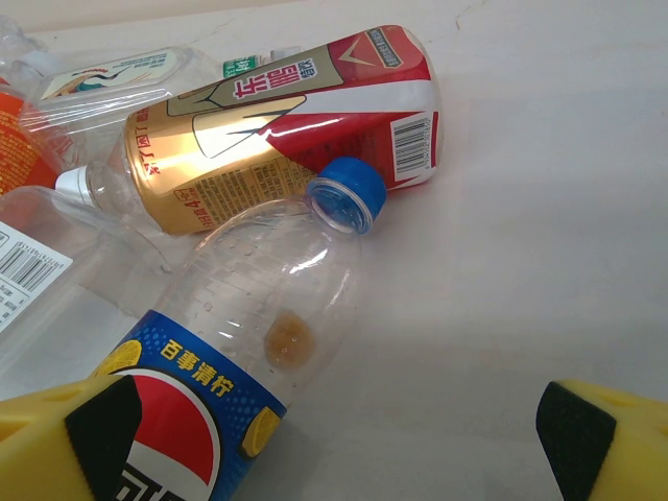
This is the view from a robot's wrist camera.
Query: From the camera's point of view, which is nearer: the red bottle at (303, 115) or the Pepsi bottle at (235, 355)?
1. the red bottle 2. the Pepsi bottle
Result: 2. the Pepsi bottle
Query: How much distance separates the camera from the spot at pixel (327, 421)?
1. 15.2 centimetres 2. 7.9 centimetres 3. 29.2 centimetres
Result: 1. 15.2 centimetres
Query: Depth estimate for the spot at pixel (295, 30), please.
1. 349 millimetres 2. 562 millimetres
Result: 1. 349 millimetres
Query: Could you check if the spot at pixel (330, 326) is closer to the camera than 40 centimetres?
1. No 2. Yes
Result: 2. Yes
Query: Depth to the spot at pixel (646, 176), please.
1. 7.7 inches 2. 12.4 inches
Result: 1. 7.7 inches
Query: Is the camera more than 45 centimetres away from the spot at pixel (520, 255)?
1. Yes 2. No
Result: 2. No
